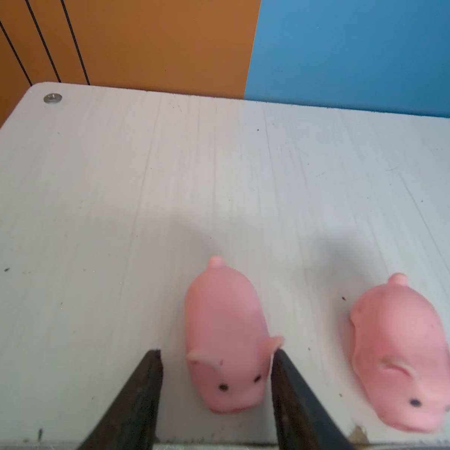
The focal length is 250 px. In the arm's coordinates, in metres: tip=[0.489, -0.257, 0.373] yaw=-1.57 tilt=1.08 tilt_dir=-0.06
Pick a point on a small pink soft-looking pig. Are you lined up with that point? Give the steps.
Small pink soft-looking pig: pixel (411, 380)
Where the gripper would land if it went straight down: (214, 365)
Gap right in the picture ≈ 0.062 m
Gap up in the picture ≈ -0.005 m
Picture right, in the arm's axes = (cos(yaw), sin(yaw)) = (cos(-1.57), sin(-1.57)) = (0.001, -1.000)
Picture up, in the arm's axes = (-sin(yaw), cos(yaw)) = (1.000, 0.001)
Move = gap right * picture right + gap up * picture up = 0.062 * (0.001, -1.000) + (-0.005) * (1.000, 0.001) = (-0.005, -0.062) m
Target = tip + move = (0.489, -0.257) + (-0.005, -0.062) = (0.484, -0.319) m
Length of the move = sqrt((-0.005)^2 + (-0.062)^2) = 0.062 m
Lined up (within 0.02 m)? 0.062 >= 0.02, so no
